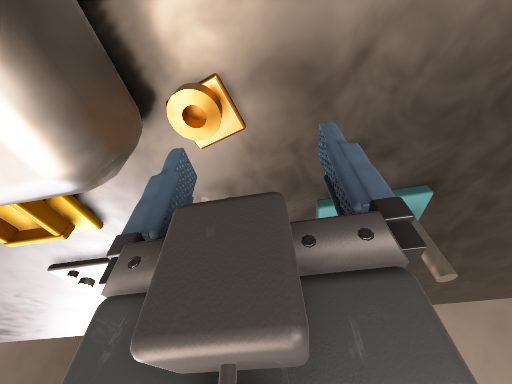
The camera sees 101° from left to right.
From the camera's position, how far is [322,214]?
279mm

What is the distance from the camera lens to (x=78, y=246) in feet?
1.134

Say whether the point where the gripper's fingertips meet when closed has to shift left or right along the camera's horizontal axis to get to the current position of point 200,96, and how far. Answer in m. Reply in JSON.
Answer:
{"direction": "left", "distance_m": 0.041}

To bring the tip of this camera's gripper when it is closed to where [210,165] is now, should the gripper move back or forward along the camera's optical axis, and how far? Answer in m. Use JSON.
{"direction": "forward", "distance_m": 0.085}

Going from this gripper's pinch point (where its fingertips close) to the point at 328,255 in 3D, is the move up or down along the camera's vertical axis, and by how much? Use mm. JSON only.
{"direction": "down", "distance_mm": 48}

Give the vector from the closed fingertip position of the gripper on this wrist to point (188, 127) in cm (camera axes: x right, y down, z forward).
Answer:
(-5.6, -2.6, 2.7)

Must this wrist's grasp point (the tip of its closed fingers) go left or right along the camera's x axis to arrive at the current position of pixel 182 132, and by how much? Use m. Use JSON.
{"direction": "left", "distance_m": 0.062}

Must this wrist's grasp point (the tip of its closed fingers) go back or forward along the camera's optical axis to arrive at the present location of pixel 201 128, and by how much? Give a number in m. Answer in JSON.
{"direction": "forward", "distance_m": 0.028}

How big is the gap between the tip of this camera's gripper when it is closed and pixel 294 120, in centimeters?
7.6

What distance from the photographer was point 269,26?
156 millimetres

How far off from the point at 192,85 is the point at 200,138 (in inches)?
1.68

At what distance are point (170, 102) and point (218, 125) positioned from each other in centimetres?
4.1

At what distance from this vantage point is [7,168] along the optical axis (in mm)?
116

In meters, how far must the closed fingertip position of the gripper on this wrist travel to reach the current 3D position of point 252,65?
0.076

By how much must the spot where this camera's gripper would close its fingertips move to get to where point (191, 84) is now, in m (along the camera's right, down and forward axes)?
(-0.049, -0.057, 0.014)

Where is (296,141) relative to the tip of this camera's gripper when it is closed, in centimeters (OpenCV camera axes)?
(4.5, -2.4, 6.7)

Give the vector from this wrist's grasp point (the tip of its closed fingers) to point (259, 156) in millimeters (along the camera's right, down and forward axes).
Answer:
(6, -10, 79)

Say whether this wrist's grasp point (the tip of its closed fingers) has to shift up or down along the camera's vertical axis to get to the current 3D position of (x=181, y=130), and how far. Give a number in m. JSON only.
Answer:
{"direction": "up", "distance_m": 0.024}

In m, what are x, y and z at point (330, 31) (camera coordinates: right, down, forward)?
(0.056, -0.120, 0.159)

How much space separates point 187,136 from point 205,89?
4.3 cm
